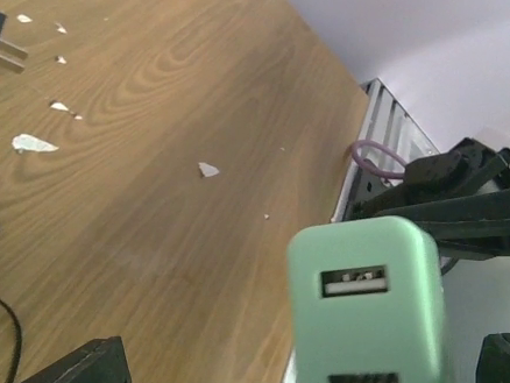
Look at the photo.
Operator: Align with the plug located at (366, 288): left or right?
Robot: Going by the photo, right.
